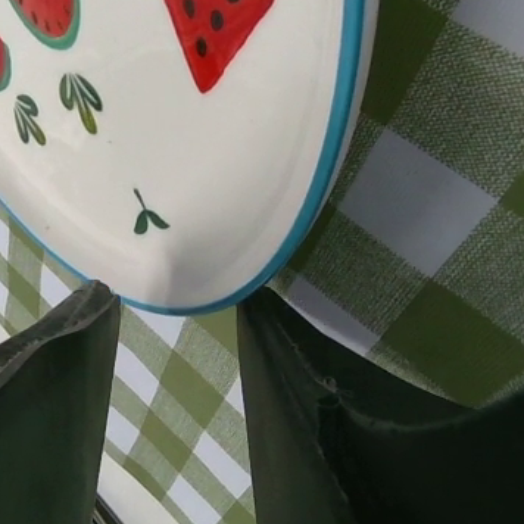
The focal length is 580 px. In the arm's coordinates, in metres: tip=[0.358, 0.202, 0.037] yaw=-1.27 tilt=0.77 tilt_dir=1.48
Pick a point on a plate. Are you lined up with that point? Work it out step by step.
Plate: pixel (137, 47)
Where the gripper would land if lowered straight down: (178, 290)
Offset right in the image ≈ -0.021 m
Offset up in the image ≈ 0.058 m
Image right, in the arm's axes = (cos(yaw), sin(yaw)) = (cos(-1.27), sin(-1.27)) = (0.296, -0.955)
Image up, in the arm's axes = (-sin(yaw), cos(yaw)) = (0.955, 0.296)
Move = offset right × image right + offset up × image up = -0.021 × (0.296, -0.955) + 0.058 × (0.955, 0.296) = (0.049, 0.037) m
Target = tip + move = (0.358, 0.202) + (0.049, 0.037) = (0.407, 0.239) m
Length of the move = √(0.049² + 0.037²) = 0.061 m
Lined up (within 0.02 m)? 0.061 ≥ 0.02, so no
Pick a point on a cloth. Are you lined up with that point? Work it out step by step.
Cloth: pixel (480, 255)
Where the gripper would land if lowered straight down: (178, 290)
Offset right in the image ≈ 0.061 m
Offset up in the image ≈ 0.031 m
Image right, in the arm's axes = (cos(yaw), sin(yaw)) = (cos(-1.27), sin(-1.27)) = (0.296, -0.955)
Image up, in the arm's axes = (-sin(yaw), cos(yaw)) = (0.955, 0.296)
Move = offset right × image right + offset up × image up = 0.061 × (0.296, -0.955) + 0.031 × (0.955, 0.296) = (0.048, -0.049) m
Target = tip + move = (0.358, 0.202) + (0.048, -0.049) = (0.406, 0.153) m
Length of the move = √(0.048² + (-0.049)²) = 0.069 m
Lined up (within 0.02 m)? 0.069 ≥ 0.02, so no
